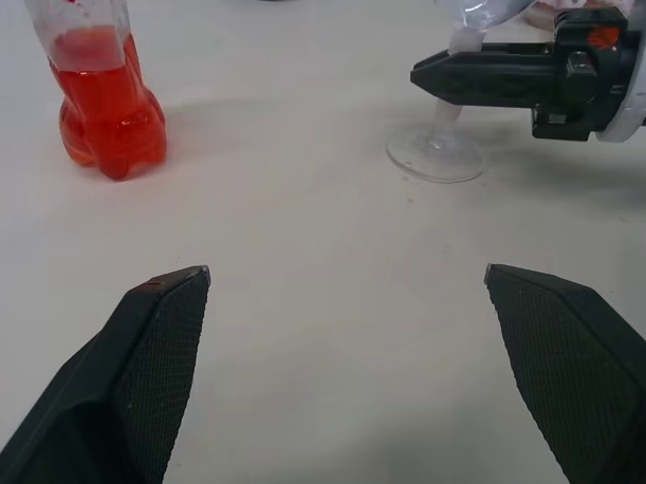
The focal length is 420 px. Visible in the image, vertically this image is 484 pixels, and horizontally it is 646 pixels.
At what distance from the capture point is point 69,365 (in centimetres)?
6.2

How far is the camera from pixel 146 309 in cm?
7.1

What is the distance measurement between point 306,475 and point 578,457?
0.080m

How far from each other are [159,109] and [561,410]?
0.256m

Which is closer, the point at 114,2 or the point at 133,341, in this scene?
the point at 133,341

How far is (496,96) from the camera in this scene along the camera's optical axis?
0.234 metres

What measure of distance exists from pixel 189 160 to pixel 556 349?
227 millimetres

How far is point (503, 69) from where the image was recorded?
0.222 metres

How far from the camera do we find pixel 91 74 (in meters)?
0.206

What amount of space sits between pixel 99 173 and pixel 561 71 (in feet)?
0.842

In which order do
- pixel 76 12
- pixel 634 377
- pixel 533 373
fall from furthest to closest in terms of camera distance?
pixel 76 12 > pixel 533 373 > pixel 634 377

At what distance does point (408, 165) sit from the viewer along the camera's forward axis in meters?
0.273

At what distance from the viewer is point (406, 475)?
0.129 meters

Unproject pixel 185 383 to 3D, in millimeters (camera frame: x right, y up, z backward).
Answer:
(-28, -29, -84)

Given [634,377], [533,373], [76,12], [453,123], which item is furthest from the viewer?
[453,123]

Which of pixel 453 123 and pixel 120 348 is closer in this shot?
pixel 120 348

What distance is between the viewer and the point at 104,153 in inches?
8.97

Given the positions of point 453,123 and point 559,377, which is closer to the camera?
point 559,377

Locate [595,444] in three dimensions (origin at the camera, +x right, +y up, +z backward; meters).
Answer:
(0.044, -0.032, -0.066)

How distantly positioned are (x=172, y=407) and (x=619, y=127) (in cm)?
25.0

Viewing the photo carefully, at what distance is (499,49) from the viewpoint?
227 mm

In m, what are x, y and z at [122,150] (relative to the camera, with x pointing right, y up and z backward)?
(-0.113, 0.052, -0.231)
